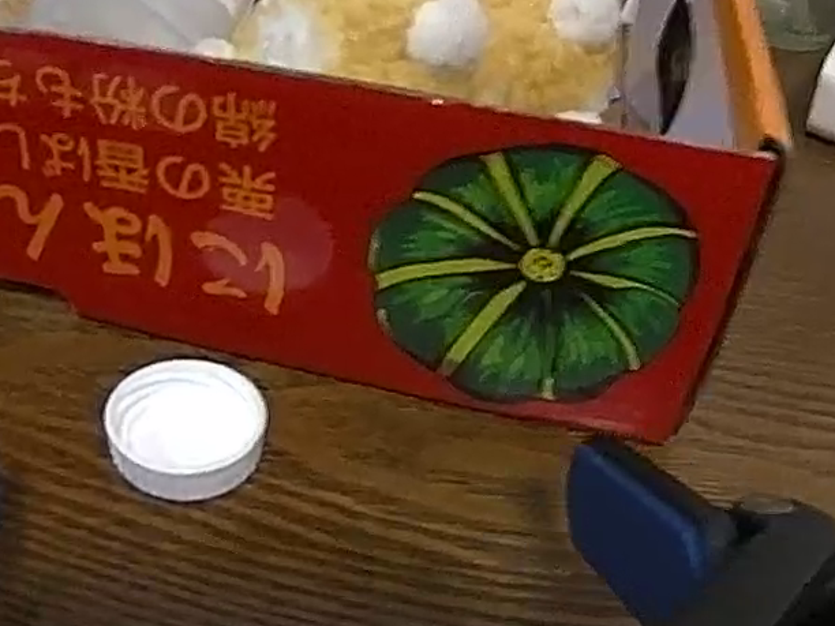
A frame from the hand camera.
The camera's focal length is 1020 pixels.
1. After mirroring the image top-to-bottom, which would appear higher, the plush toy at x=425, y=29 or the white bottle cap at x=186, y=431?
the white bottle cap
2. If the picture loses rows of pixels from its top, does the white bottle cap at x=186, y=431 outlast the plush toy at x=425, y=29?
yes
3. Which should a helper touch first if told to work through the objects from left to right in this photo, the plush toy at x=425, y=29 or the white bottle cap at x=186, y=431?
the white bottle cap
